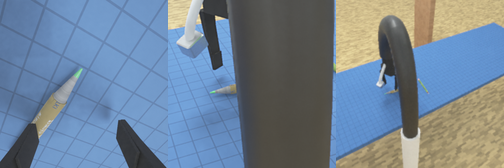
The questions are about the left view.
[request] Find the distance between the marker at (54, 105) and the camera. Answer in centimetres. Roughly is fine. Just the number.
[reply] 9
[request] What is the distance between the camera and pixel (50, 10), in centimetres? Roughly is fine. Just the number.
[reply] 8
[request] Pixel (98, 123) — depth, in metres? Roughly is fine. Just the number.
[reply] 0.12
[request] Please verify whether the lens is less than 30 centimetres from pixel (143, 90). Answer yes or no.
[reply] yes
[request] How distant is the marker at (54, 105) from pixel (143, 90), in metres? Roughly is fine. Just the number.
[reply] 0.09
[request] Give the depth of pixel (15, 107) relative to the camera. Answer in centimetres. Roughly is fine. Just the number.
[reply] 10
